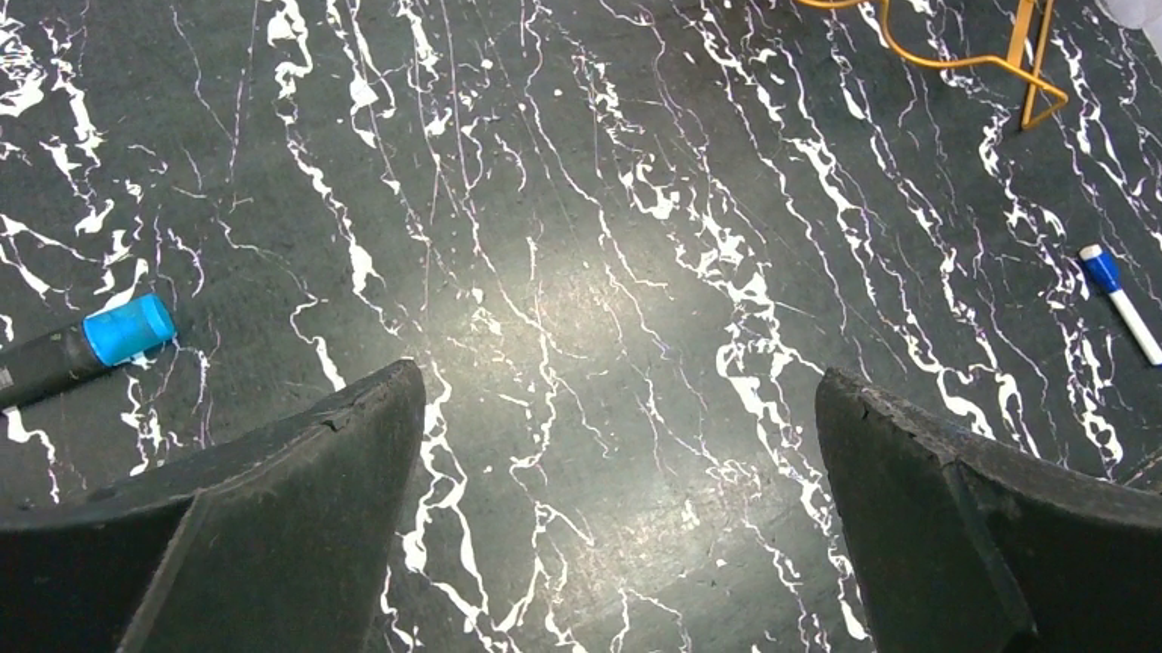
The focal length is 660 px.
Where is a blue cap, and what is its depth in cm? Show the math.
Location: (130, 328)
Edges: (119, 308), (140, 353)
Size in pixels = √((140 - 119)² + (353 - 308)²) = 50 px
True size ≈ 2.5 cm
Depth = focal length × true size / size in pixels = 660 × 2.5 / 50 = 33.0 cm
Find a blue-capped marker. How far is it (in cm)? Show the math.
Location: (1100, 268)
Edges: (1089, 247), (1154, 365)
Size in pixels = √((1154 - 1089)² + (365 - 247)²) = 135 px
True size ≈ 10.8 cm
Depth = focal length × true size / size in pixels = 660 × 10.8 / 135 = 52.8 cm
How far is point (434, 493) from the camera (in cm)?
36.3
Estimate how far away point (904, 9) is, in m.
0.531
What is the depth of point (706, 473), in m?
0.405
